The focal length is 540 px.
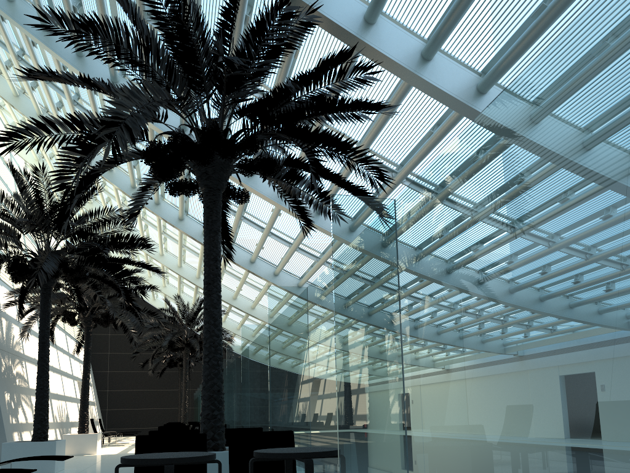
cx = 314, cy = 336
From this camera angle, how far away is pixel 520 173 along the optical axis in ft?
8.49

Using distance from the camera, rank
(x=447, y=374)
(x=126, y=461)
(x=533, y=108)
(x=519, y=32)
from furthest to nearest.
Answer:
1. (x=519, y=32)
2. (x=126, y=461)
3. (x=447, y=374)
4. (x=533, y=108)

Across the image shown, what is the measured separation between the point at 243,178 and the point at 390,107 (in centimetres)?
762

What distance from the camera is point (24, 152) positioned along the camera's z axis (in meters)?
23.7

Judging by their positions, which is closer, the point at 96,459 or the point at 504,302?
the point at 504,302

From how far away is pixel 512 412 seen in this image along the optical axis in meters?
2.62

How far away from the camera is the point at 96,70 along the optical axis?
1271 centimetres

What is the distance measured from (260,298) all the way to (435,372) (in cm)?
1998

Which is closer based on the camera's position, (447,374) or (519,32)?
(447,374)

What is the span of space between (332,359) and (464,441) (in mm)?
2706

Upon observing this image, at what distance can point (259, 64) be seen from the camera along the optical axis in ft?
21.0

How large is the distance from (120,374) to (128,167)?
21052mm

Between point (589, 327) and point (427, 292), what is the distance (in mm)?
1460

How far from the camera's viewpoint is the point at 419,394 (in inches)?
143

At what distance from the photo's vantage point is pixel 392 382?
386cm

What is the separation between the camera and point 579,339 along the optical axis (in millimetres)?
2191

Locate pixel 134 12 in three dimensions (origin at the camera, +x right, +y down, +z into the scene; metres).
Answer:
(-2.22, -3.99, 6.60)

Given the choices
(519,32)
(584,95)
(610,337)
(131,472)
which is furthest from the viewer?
(131,472)

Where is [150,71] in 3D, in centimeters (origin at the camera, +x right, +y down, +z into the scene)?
(-193, -310, 628)

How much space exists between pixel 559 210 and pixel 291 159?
222 inches

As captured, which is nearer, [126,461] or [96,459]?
[126,461]

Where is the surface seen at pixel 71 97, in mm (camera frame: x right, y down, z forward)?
(-6913, -6795, 15240)

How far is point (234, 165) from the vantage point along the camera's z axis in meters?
7.30
